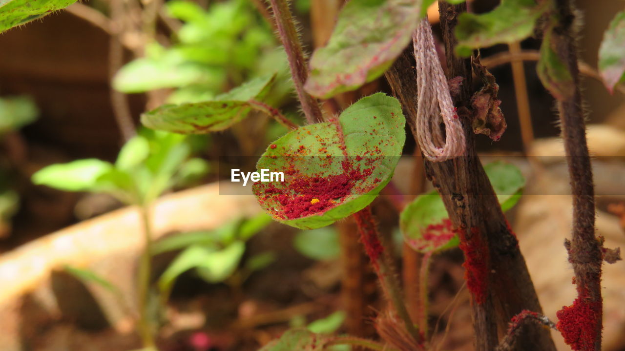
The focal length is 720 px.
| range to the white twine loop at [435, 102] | 149 mm |
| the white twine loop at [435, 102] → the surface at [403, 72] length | 15 mm |
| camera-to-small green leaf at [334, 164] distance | 154 mm |
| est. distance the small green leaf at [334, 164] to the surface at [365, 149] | 8 mm |
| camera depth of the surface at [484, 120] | 151 mm |
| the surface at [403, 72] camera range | 160 mm |
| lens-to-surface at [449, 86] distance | 154 mm |
